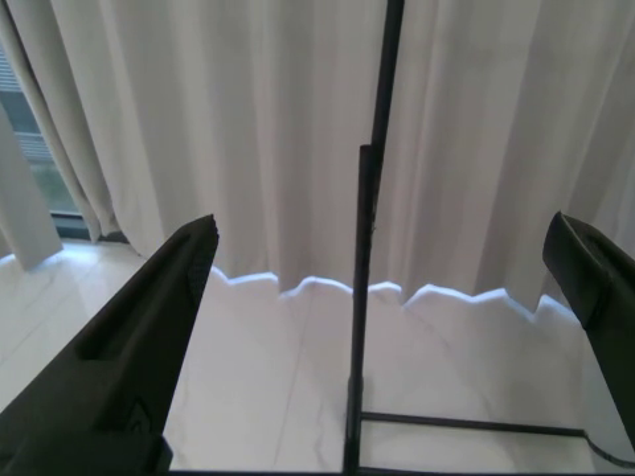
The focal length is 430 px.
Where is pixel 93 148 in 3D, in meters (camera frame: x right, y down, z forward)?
(-0.720, -0.288, 1.429)

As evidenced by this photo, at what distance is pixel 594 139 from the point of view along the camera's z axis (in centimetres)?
109.6

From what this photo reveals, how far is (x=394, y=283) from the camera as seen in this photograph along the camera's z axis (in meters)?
1.475

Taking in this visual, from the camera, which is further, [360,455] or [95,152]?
[95,152]

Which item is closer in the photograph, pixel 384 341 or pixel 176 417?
pixel 176 417

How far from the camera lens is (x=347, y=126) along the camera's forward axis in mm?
1230

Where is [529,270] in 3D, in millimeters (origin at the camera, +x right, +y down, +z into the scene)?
(693, 106, 1355)

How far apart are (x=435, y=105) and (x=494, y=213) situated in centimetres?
38.2

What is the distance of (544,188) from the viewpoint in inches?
47.41

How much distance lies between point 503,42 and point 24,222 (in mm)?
1603

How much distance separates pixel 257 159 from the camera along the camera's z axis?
51.83 inches

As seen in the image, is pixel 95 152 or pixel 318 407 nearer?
pixel 318 407

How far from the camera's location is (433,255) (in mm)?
1410

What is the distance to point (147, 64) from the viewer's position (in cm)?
118.7

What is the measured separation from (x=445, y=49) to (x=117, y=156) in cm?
103.9

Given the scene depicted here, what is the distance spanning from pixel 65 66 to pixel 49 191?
0.514 m

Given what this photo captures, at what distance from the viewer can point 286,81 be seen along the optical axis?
3.855 feet

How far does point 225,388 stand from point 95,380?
1124mm

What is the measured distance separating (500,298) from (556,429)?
492 millimetres

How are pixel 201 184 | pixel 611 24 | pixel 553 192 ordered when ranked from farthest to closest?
1. pixel 201 184
2. pixel 553 192
3. pixel 611 24

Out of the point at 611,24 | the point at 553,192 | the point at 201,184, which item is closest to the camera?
the point at 611,24

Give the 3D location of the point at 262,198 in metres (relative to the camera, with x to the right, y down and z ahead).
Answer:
(-0.172, -0.124, 1.389)

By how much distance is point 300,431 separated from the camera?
1.064 metres
